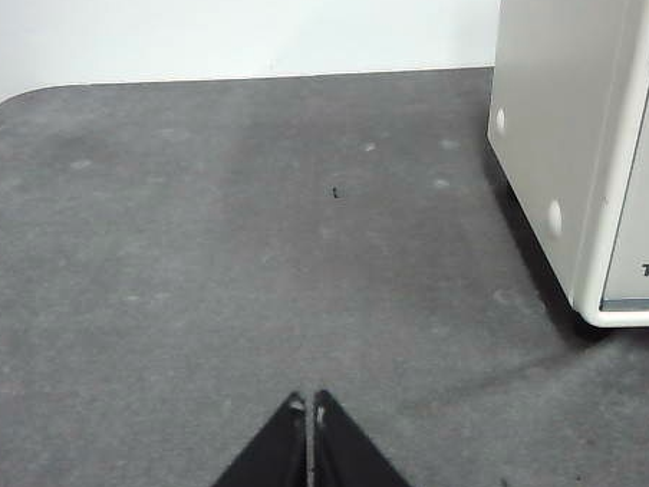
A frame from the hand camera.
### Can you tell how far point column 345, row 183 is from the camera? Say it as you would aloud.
forty-eight centimetres

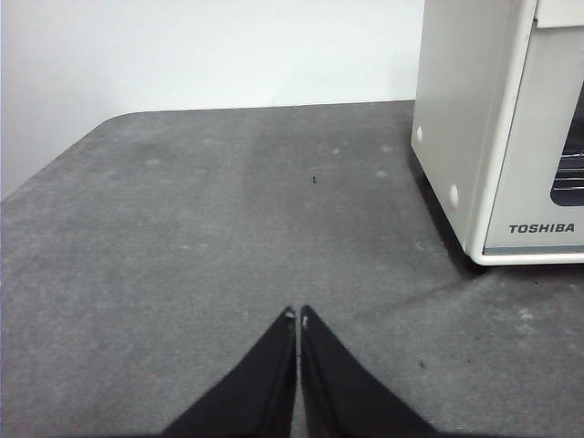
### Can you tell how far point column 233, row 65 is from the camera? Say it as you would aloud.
sixty-six centimetres

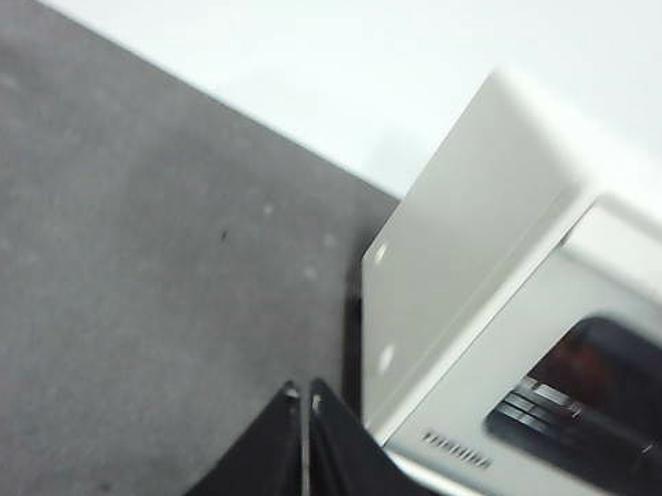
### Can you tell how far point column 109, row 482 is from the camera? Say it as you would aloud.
twenty-seven centimetres

